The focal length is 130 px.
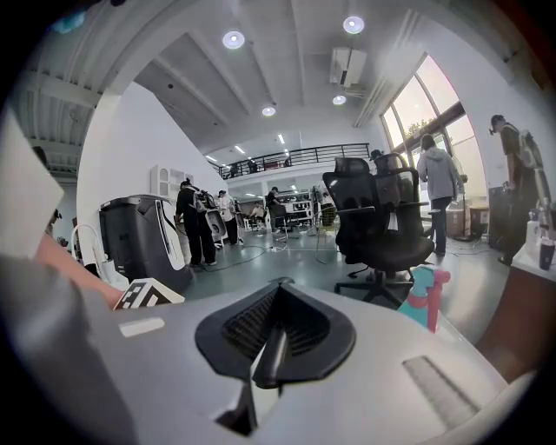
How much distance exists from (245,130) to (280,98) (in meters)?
2.177

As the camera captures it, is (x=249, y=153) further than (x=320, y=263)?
Yes

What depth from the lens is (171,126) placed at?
205.0 cm

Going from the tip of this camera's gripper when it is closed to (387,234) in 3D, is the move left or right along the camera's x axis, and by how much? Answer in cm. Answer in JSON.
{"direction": "right", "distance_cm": 86.5}

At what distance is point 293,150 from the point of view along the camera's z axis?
5730mm

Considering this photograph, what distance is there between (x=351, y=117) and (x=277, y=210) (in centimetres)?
558.2

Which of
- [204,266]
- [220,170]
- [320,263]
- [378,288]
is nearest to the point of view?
[378,288]

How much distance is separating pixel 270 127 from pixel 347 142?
3.592 m

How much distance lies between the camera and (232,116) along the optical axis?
16.679ft

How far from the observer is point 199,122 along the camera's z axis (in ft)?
15.621

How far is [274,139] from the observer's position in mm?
6111

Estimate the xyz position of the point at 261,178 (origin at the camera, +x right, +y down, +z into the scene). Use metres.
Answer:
(-0.854, -1.856, 5.830)

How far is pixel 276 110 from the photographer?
5.005m

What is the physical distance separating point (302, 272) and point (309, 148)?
557.1cm

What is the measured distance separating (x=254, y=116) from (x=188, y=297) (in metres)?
6.960

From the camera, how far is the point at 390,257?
502 millimetres

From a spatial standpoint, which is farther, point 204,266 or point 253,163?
point 253,163

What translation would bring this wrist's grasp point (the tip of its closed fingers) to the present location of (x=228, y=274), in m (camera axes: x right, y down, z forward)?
(-0.703, 0.707, 1.550)

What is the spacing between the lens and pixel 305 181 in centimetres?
598.1

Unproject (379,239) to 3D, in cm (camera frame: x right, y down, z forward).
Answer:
(69.2, 14.4, 78.8)

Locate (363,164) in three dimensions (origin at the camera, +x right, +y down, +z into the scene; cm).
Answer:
(71.6, -46.9, 97.4)

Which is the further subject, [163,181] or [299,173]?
[299,173]

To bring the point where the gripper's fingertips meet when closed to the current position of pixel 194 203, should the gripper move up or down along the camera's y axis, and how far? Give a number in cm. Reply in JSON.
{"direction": "up", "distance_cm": 28.1}

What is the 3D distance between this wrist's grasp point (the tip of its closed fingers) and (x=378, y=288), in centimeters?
102.0

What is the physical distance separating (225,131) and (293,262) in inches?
265.96

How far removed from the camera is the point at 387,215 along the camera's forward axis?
98.4 cm

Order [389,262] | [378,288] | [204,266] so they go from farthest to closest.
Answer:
1. [204,266]
2. [378,288]
3. [389,262]
